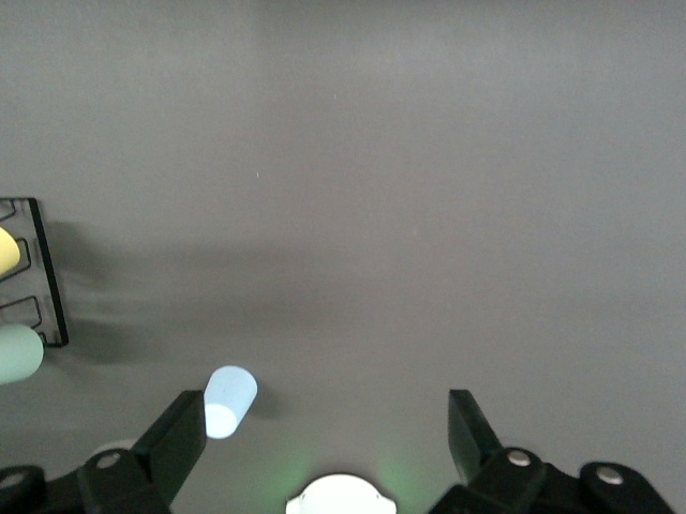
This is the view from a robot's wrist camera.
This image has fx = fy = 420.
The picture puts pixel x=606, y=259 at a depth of 23 in.
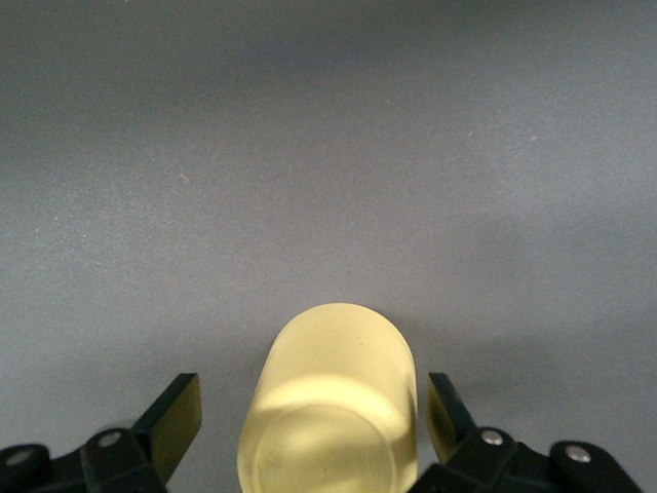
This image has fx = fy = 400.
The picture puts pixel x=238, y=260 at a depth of 8 in.
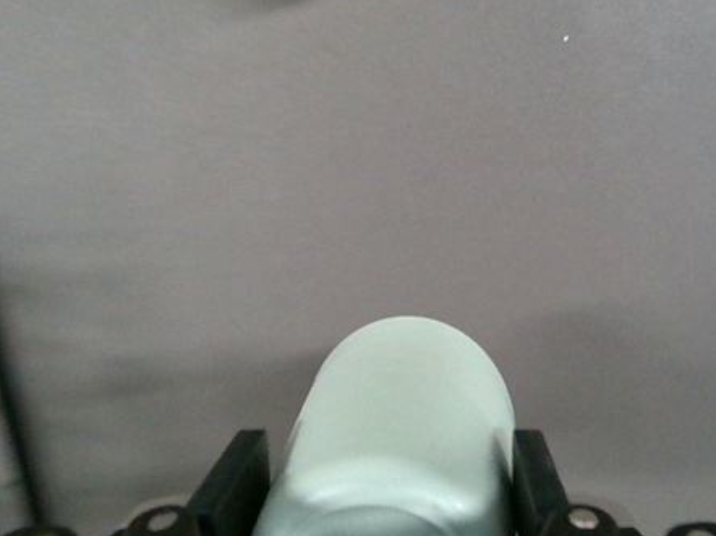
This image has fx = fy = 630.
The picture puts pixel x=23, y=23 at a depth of 12 in.
